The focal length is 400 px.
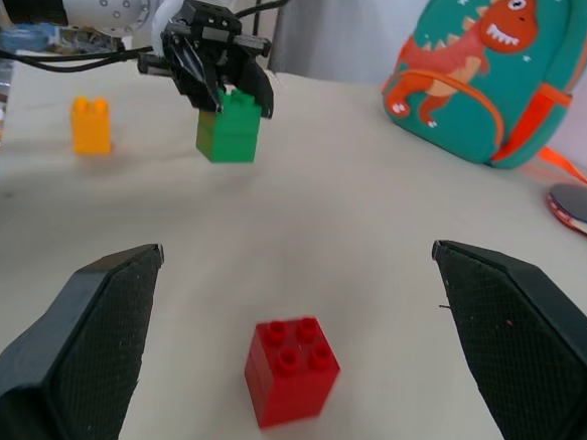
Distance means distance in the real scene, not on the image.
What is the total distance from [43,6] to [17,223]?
176 millimetres

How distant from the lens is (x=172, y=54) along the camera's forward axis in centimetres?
27.6

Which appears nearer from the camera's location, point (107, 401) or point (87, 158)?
point (107, 401)

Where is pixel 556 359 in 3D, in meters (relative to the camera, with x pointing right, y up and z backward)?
(0.041, -0.022, -0.062)

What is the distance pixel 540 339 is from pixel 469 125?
1.845 feet

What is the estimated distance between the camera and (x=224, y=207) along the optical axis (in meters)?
0.336

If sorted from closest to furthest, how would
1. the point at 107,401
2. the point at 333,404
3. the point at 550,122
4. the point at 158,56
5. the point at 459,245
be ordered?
the point at 107,401
the point at 459,245
the point at 333,404
the point at 158,56
the point at 550,122

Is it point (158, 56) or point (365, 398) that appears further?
point (158, 56)

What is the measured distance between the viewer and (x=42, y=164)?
1.100 feet

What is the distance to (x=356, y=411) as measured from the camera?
0.669 feet

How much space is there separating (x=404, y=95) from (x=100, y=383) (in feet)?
2.055

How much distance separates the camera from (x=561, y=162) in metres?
0.644

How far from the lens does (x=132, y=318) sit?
0.082m

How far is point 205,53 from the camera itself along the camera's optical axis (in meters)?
0.292

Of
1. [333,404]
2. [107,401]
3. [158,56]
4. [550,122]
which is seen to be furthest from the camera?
[550,122]

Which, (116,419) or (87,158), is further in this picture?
(87,158)

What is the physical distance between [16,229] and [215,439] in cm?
20.3

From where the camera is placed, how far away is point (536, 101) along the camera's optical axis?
519mm

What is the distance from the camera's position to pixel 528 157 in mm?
561

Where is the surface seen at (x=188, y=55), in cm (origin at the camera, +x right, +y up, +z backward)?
(-7.2, 11.3, -27.0)

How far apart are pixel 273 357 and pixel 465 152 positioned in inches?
19.62

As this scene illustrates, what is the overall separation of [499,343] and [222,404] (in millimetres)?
155

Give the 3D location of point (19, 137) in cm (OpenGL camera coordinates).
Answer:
(-25.7, 7.8, -36.2)
